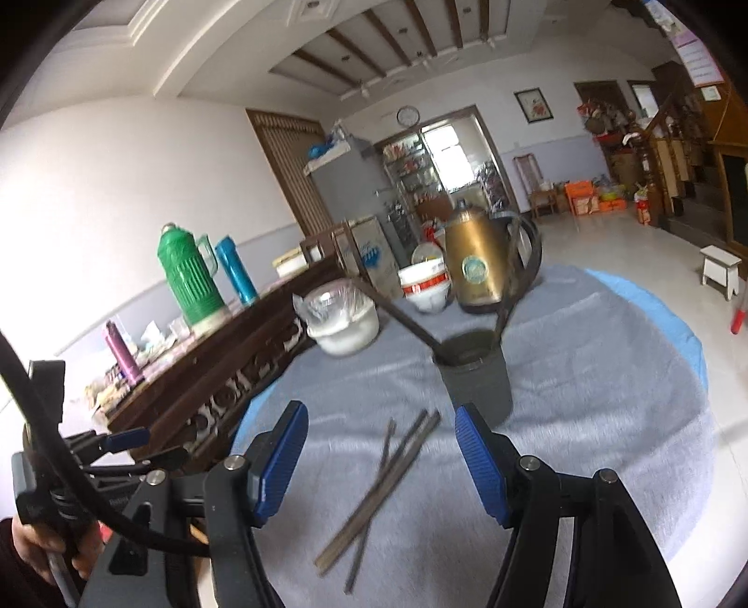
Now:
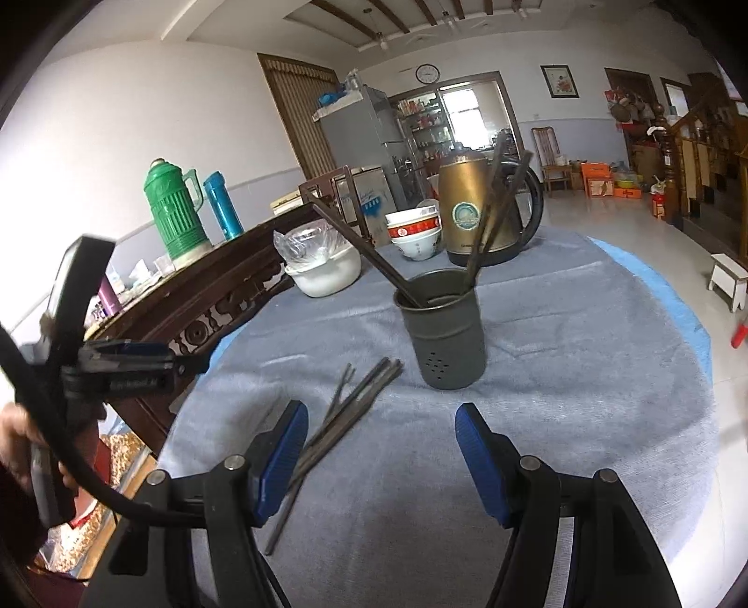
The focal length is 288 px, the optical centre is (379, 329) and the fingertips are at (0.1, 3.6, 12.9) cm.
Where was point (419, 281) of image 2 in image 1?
[451, 342]
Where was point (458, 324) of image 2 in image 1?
[490, 376]
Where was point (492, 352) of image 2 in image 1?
[517, 393]
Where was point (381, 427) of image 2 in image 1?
[432, 470]
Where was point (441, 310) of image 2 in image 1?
[476, 367]
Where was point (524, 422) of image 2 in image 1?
[552, 446]
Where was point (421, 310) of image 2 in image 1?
[458, 368]
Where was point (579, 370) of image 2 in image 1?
[590, 396]
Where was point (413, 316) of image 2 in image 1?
[451, 373]
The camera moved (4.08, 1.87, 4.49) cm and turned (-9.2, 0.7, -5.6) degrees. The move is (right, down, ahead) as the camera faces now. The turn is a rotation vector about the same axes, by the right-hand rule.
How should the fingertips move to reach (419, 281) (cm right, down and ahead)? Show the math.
Match in image 1: (451, 342)
Lens distortion: small
With the camera's turn undone = (451, 342) rotated by (9.2, -0.7, 5.6) degrees = (448, 303)
Disparity in x = 448 - 419 = 29 px
Pixels from centre = 448 - 379 = 69 px
Depth = (focal length * move right - pixels from centre * move ahead) / disparity = (288 * 4.08 - 69 * 4.49) / 29 = (1175.04 - 309.81) / 29 = 865.23 / 29 = 29.8 cm
Right of the camera ≈ 4.3 cm
Down from the camera ≈ -5.1 cm
Offset = (right, down, depth) - fingertips = (4.3, -5.1, 29.8) - (0.1, 3.6, 12.9) = (4.2, -8.7, 16.9) cm
Would the fingertips close on that exact spot? no
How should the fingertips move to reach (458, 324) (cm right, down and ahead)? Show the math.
Match in image 1: (490, 376)
Lens distortion: too large to triangulate
Depth by eye ≈ 24.4 cm
Right of the camera ≈ 6.9 cm
Down from the camera ≈ -0.4 cm
Offset = (right, down, depth) - fingertips = (6.9, -0.4, 24.4) - (0.1, 3.6, 12.9) = (6.8, -4.0, 11.5) cm
Would the fingertips close on that exact spot? no
